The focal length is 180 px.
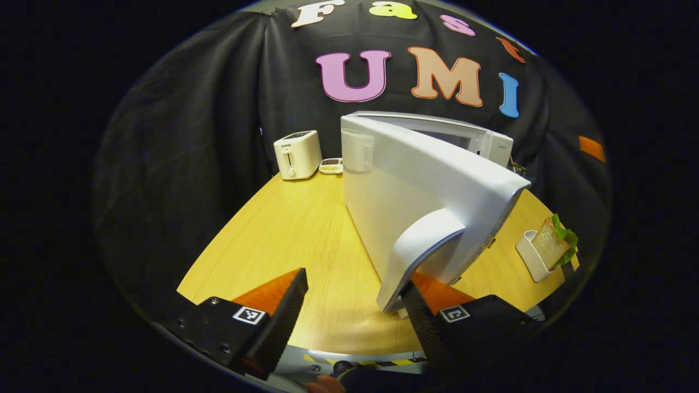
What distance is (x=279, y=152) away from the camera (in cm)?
51.8

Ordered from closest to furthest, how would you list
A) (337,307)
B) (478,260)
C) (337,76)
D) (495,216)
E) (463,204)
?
(495,216) → (463,204) → (337,307) → (478,260) → (337,76)

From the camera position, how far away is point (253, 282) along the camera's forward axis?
0.23 m

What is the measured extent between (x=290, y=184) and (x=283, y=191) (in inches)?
2.01

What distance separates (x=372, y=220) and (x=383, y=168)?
0.10 meters

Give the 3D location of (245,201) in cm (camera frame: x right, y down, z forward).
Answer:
(-45.2, 0.8, 66.2)

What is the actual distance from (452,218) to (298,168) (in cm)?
53.4

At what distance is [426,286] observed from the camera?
0.329 ft

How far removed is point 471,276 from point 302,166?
573 millimetres

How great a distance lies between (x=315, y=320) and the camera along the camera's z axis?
0.605 feet

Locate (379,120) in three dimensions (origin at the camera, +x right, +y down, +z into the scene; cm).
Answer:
(5.9, -17.9, 31.1)

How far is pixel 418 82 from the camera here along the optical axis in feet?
1.68

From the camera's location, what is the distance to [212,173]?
0.48m

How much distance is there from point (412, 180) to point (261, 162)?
0.78m

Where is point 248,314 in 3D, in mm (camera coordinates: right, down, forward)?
(-54, 69, 61)

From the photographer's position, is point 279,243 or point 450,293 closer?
point 450,293

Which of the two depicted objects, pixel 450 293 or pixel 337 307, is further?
pixel 337 307

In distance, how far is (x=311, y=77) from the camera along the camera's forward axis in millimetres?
551

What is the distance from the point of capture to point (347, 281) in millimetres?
249

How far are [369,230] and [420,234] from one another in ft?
0.57

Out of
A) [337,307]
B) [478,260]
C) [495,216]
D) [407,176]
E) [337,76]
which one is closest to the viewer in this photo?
[495,216]

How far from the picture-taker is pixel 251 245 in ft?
1.01

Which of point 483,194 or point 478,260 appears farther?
point 478,260
